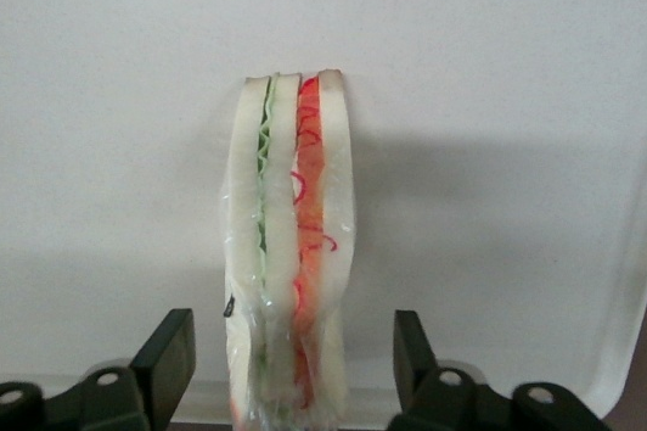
The approach-axis offset between the TCP and the sandwich is 8 millimetres.
Aiming the tool tip at the sandwich without moving forward requires 3 millimetres left and 14 millimetres up.
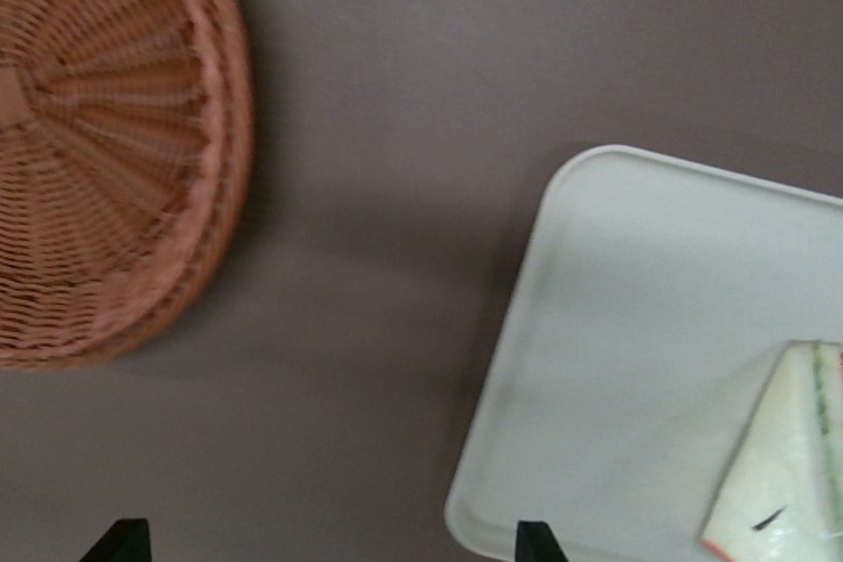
The approach-axis offset between the TCP and the basket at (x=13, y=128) is 201 millimetres.
Aiming the tool tip at the basket without moving forward requires 191 millimetres left and 132 millimetres up.
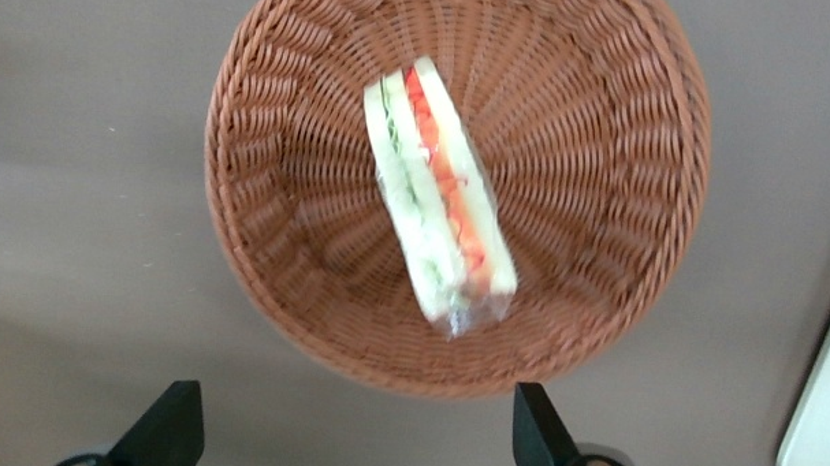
The approach-axis offset between the TCP and the sandwich is 118 millimetres.
Aiming the tool tip at the tray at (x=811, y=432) without moving forward requires 331 millimetres right and 151 millimetres down.
